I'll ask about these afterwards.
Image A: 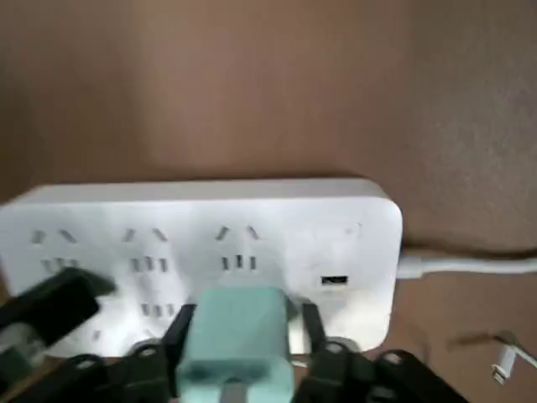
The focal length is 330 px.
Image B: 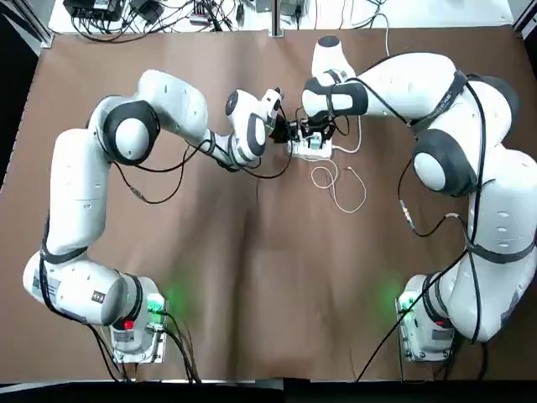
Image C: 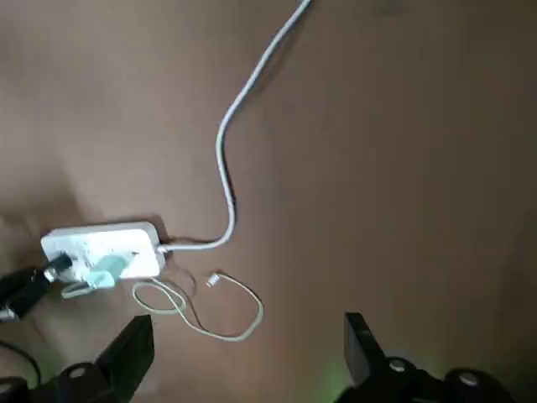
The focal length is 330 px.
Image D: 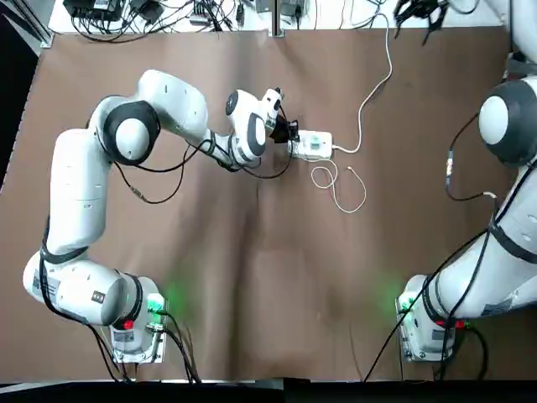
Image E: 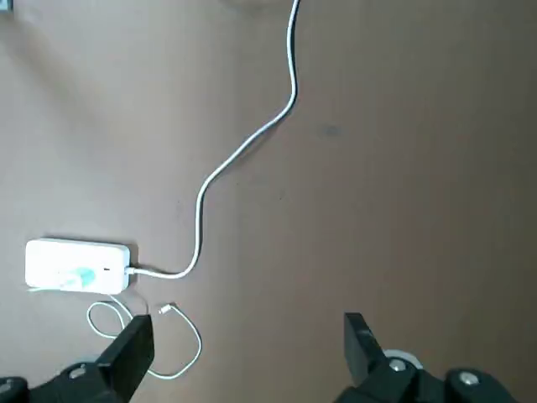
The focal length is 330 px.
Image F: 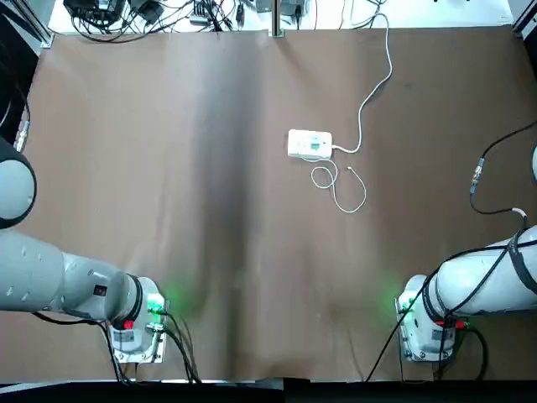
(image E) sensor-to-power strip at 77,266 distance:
595 mm
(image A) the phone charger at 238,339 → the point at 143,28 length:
132 mm
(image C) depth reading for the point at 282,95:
430 mm
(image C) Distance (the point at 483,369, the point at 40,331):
860 mm
